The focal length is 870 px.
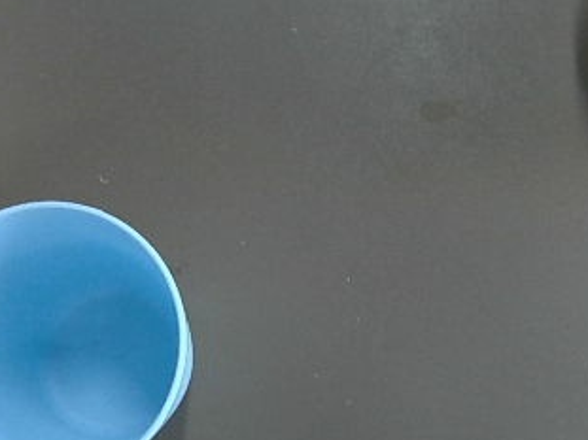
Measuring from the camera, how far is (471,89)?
33.0cm

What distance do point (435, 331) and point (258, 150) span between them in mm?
93

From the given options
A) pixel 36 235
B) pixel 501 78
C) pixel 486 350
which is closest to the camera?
pixel 36 235

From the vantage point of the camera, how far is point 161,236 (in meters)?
0.321

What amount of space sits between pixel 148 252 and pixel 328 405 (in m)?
0.103

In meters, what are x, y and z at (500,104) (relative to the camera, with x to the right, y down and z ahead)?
(0.076, -0.043, 0.328)

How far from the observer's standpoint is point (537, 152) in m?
0.324

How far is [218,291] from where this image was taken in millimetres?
316

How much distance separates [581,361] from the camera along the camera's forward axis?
0.307m

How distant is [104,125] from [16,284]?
0.081m

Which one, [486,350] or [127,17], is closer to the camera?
[486,350]

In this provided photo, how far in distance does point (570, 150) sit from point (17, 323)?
0.675 feet

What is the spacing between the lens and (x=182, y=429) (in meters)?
0.306

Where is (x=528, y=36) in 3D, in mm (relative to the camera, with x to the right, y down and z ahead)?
(88, -69, 334)

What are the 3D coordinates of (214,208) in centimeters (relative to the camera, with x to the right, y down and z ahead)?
(-2.9, -0.4, 32.3)

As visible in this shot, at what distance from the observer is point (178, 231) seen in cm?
32.1

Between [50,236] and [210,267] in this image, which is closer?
[50,236]

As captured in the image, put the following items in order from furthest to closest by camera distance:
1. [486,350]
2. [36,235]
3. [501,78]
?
1. [501,78]
2. [486,350]
3. [36,235]

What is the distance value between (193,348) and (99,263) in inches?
1.92

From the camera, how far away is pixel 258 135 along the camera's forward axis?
1.077 ft

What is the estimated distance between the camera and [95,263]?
0.288 metres

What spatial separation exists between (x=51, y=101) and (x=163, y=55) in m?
0.046

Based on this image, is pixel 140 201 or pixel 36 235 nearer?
pixel 36 235
